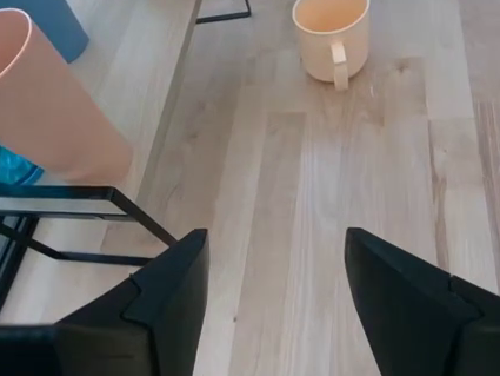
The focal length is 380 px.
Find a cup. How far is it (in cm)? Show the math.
Position in the image: (331, 7)
Endpoints: (298, 34), (369, 36)
Size in the image = sqrt((369 - 298)^2 + (36 - 34)^2) = 71 px
Actual size: about 8.2 cm
Depth = focal length * actual size / size in the image = 380 * 8.2 / 71 = 43.9 cm
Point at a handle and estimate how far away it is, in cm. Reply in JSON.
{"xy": [337, 47], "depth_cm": 41.4}
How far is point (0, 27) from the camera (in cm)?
24.4
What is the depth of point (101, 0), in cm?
45.9
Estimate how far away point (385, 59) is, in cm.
48.7
